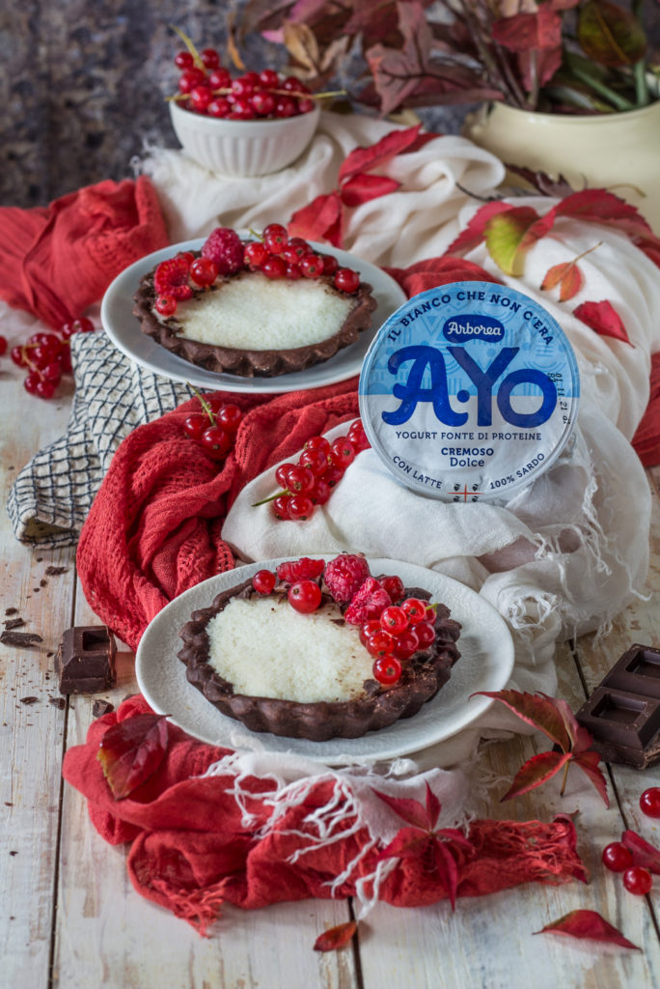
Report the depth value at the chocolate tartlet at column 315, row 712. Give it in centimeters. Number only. 63.5
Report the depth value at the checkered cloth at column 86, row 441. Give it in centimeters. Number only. 83.4
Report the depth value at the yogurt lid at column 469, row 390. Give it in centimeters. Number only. 73.5
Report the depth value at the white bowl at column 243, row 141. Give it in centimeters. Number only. 97.2
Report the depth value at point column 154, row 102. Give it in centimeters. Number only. 116.3
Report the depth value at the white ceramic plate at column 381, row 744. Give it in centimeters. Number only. 64.3
